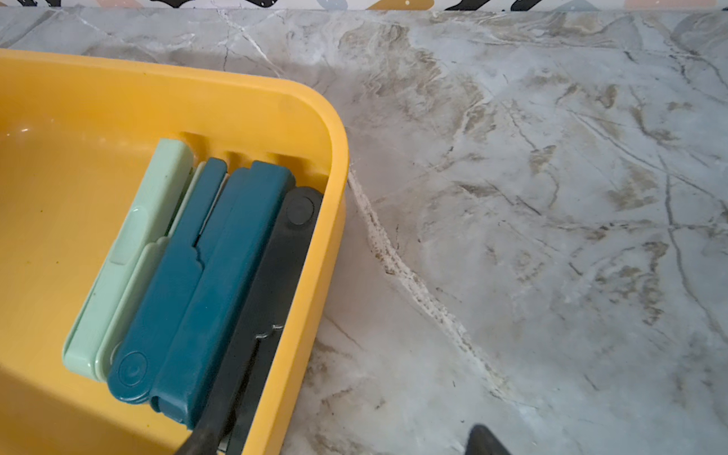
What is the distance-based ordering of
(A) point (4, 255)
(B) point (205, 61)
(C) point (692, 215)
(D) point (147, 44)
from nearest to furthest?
(C) point (692, 215) < (A) point (4, 255) < (B) point (205, 61) < (D) point (147, 44)

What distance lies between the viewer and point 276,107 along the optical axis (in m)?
0.211

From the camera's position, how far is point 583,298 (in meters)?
0.208

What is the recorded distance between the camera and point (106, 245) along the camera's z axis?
25.7cm

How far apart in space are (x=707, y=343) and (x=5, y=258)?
1.411ft

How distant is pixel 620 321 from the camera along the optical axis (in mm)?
202

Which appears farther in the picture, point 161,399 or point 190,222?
point 190,222

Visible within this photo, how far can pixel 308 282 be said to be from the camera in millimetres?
161

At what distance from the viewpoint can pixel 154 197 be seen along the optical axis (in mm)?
225

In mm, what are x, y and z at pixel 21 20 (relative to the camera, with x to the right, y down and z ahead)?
(-381, -214, 398)

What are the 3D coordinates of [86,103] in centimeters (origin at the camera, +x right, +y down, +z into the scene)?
(-19.7, -8.2, 25.8)

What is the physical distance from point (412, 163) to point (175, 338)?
17.4 cm

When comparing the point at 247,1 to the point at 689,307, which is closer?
the point at 689,307

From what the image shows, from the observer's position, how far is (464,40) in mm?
289

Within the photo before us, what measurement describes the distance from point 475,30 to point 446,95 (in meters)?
0.060

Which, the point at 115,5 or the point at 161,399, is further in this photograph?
the point at 115,5

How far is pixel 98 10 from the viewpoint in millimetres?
381

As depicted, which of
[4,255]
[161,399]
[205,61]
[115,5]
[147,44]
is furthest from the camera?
[115,5]

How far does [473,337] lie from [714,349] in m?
0.110

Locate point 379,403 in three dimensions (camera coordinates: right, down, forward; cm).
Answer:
(0.8, 8.8, 20.2)

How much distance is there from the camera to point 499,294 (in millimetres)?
215

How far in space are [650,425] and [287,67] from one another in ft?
1.020

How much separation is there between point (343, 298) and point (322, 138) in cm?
8.8
